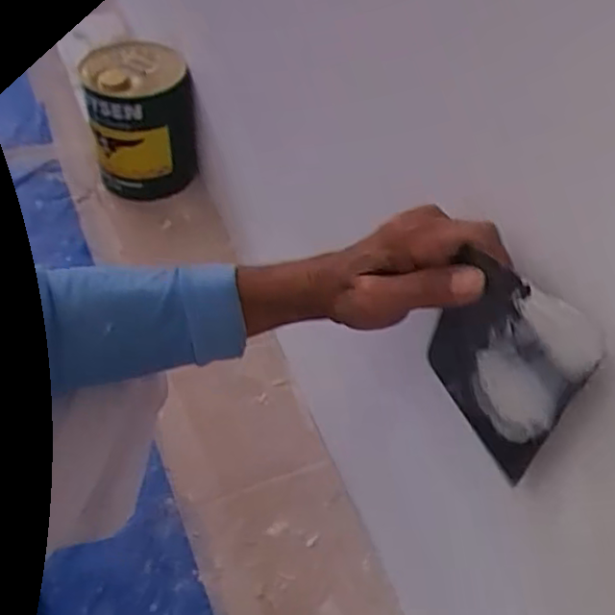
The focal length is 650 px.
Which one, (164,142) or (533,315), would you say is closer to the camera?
(533,315)

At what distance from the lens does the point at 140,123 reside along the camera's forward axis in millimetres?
1050

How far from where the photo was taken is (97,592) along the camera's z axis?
28.95 inches

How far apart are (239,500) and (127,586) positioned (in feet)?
0.532

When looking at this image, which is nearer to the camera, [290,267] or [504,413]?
[504,413]

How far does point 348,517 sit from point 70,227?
712 mm

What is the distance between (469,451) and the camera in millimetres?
806

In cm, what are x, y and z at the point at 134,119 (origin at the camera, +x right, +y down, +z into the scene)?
(-27.4, -29.7, 103.4)

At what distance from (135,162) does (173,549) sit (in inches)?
25.50

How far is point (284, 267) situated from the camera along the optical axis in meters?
0.451

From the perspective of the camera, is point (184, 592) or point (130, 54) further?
point (130, 54)

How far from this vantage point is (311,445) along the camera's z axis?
892 mm

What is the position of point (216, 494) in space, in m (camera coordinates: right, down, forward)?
(-0.115, 0.236, 0.826)

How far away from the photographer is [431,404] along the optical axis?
843mm

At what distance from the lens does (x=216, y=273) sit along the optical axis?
0.457m

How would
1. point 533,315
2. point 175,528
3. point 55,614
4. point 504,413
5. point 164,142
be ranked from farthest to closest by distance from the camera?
point 164,142
point 175,528
point 55,614
point 504,413
point 533,315

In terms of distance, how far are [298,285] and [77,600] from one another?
507 mm

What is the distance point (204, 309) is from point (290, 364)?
1.671 feet

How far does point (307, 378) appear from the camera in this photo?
0.941m

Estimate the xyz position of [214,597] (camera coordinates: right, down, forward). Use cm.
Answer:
(-10.6, 33.2, 75.0)

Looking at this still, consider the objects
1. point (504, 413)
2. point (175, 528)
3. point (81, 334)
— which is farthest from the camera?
point (175, 528)

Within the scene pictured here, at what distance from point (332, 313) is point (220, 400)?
531 mm

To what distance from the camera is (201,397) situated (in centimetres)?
93.7
